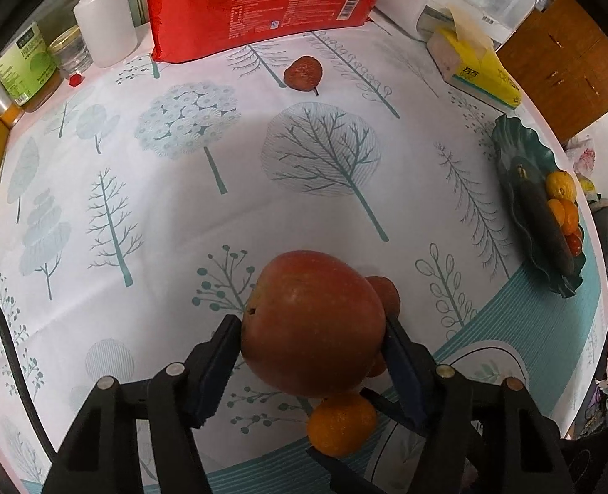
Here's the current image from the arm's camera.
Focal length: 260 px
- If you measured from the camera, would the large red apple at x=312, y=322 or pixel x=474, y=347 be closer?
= large red apple at x=312, y=322
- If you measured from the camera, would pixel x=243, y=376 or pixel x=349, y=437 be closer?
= pixel x=349, y=437
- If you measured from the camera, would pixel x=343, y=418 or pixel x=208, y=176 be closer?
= pixel x=343, y=418
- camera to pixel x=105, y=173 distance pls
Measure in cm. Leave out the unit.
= 14.6
